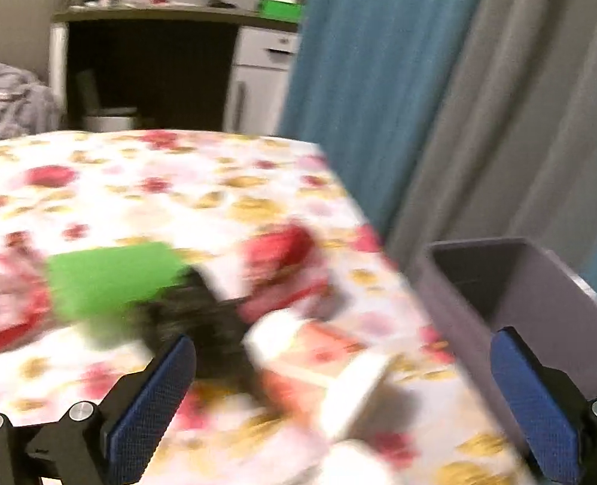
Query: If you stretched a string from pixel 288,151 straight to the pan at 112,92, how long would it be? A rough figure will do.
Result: I can't tell, because I don't see any pan.
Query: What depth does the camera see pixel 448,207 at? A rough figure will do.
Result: 492mm
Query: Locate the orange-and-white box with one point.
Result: 317,351
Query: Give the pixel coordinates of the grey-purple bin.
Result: 575,327
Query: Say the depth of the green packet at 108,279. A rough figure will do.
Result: 243mm
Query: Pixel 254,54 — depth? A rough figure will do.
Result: 1172mm
